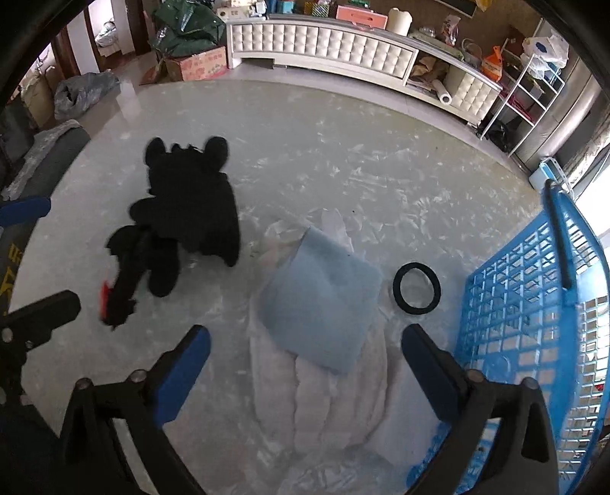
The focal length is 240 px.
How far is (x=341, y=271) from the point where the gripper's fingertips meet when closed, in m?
0.05

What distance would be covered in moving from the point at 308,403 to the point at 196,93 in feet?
1.36

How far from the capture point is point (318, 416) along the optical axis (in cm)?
13.3

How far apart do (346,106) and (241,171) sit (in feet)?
0.60

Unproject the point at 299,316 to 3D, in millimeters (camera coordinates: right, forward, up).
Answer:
(-6, 153, -39)

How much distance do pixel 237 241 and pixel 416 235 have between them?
0.15 meters

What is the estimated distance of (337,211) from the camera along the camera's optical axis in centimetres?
19.5

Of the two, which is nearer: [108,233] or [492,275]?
[492,275]

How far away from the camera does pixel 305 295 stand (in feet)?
0.51

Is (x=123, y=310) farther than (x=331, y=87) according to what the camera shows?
No

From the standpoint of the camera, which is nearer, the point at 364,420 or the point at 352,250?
the point at 364,420

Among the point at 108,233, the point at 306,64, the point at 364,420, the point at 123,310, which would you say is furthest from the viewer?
the point at 306,64

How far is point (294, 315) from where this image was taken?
0.501ft

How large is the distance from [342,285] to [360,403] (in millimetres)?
87

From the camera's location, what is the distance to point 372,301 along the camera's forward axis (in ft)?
0.54

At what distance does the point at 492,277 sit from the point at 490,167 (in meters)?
0.25

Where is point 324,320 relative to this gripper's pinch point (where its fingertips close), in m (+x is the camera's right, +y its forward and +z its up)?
(0.010, 0.026, -0.005)

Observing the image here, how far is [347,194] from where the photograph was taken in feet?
0.67

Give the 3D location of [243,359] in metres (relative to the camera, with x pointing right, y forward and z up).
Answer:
(-0.043, 0.144, -0.068)

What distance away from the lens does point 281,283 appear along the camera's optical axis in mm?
157

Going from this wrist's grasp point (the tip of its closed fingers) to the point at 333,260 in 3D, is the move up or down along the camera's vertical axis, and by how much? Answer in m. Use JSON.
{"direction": "up", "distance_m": 0.036}

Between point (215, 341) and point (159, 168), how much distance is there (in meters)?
0.14

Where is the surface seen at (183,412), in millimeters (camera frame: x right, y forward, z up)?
(-88, 122, -110)

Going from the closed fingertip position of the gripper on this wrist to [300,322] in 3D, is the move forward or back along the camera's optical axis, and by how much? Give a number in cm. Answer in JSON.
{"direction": "forward", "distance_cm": 2.3}

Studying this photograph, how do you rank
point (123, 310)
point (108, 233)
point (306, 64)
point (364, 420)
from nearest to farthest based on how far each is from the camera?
point (123, 310) → point (364, 420) → point (108, 233) → point (306, 64)

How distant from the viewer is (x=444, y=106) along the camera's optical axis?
1004mm

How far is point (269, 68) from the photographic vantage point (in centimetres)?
105.4
